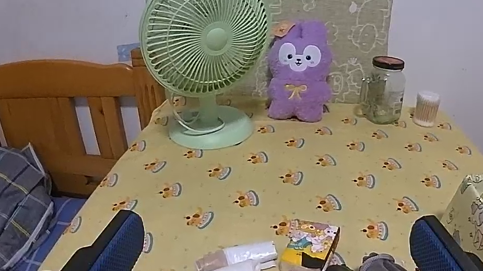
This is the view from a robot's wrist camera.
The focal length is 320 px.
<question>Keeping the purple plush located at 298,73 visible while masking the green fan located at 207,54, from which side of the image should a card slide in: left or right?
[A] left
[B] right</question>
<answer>[A] left</answer>
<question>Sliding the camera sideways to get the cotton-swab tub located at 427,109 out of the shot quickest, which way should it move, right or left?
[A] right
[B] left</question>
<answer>[B] left</answer>
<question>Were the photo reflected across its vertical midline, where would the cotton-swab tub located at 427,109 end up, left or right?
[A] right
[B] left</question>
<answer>[B] left</answer>
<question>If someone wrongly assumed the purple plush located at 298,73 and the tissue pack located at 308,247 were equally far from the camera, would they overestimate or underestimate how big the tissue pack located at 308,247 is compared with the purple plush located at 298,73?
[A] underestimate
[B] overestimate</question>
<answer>[B] overestimate</answer>
